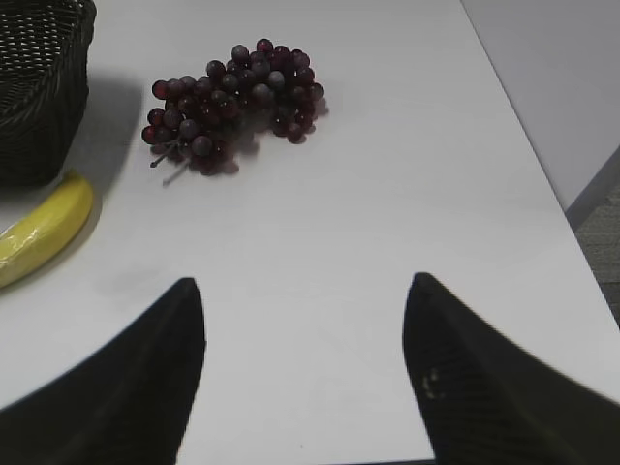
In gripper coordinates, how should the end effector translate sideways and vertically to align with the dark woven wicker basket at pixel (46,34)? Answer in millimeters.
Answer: Shift 230mm left and 42mm up.
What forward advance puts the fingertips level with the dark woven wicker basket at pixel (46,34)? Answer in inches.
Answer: It's 14.6in.
